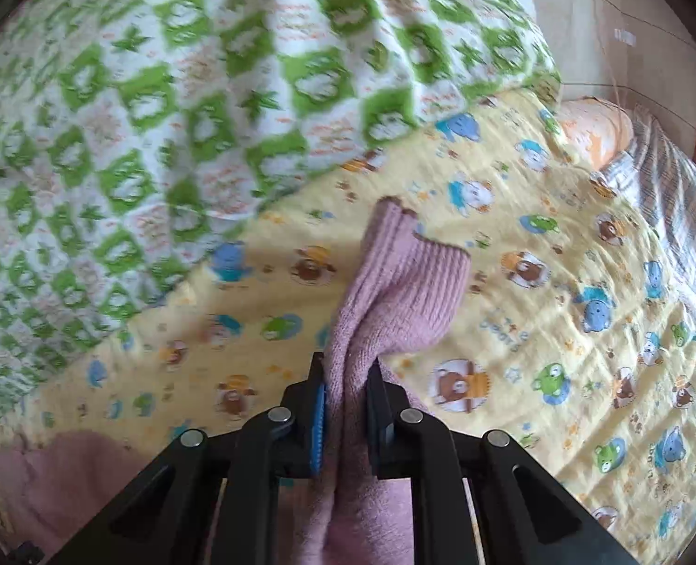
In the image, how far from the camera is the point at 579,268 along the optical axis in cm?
15.4

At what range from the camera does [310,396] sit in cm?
8.6

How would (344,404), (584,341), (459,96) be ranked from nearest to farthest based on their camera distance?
(344,404) → (584,341) → (459,96)

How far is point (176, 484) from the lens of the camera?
0.045 metres

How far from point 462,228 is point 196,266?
0.201 m

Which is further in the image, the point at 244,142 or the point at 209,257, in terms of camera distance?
the point at 209,257

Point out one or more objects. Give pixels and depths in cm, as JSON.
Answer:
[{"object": "yellow blanket", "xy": [555, 333], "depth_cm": 14.0}]

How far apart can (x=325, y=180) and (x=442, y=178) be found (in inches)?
3.31

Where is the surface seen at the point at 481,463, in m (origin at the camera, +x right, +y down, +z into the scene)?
(0.037, 0.050, 0.061)

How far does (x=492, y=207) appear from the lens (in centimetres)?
18.4

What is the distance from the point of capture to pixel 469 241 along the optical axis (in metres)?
0.178

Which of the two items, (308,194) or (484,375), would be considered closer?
(484,375)

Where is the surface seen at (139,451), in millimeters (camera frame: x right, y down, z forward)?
(-155, 126, 142)

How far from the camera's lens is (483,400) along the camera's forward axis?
5.19 inches

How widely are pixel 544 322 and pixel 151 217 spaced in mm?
284

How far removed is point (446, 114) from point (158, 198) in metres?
0.228

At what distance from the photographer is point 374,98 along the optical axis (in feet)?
0.529

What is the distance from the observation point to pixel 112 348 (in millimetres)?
203
